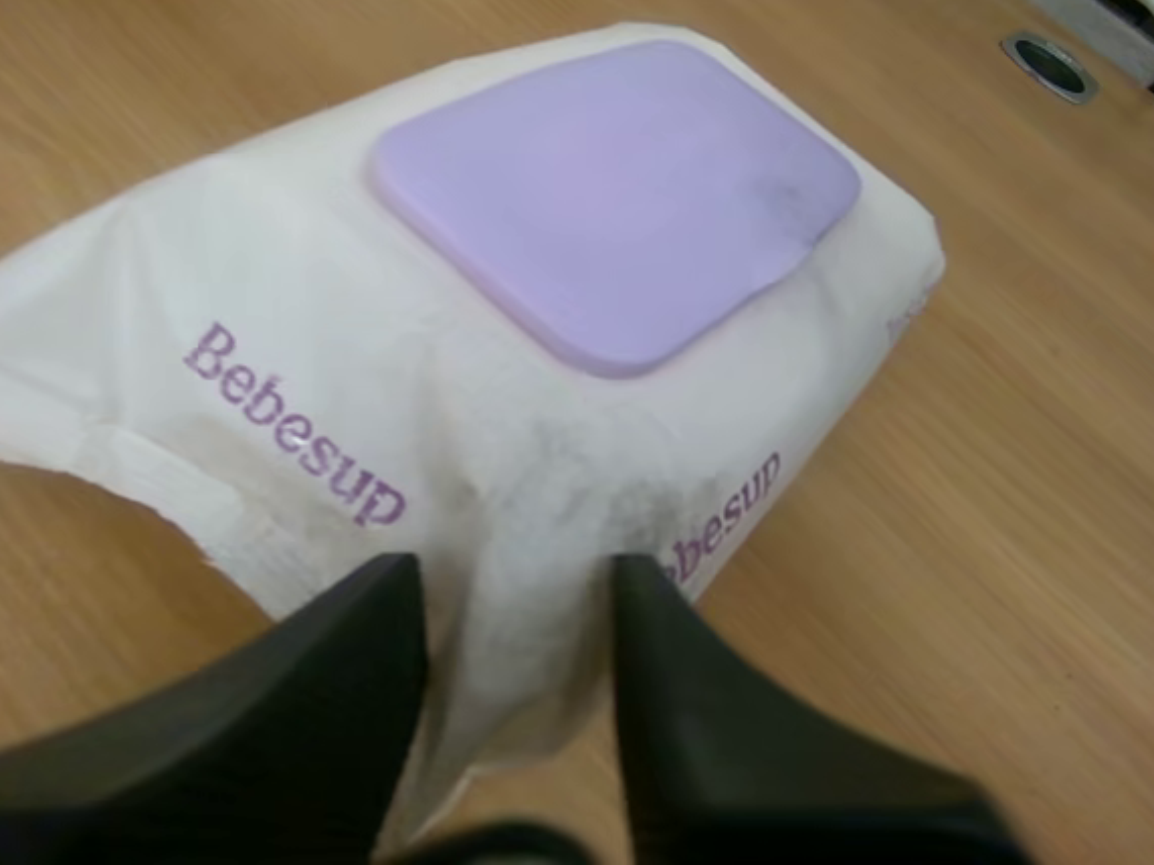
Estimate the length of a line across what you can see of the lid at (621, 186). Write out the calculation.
Actual size: about 6.8 cm
Endpoints: (504, 81), (748, 300)
Size in the image = sqrt((748 - 504)^2 + (300 - 81)^2) = 328 px
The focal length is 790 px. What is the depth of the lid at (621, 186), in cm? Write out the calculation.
Distance = focal length * actual size / size in the image = 790 * 6.8 / 328 = 16.4 cm
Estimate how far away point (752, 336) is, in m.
0.149
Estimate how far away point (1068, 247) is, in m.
0.385
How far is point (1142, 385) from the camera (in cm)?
33.7
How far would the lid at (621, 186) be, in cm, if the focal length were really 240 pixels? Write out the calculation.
Distance = focal length * actual size / size in the image = 240 * 6.8 / 328 = 5.0 cm
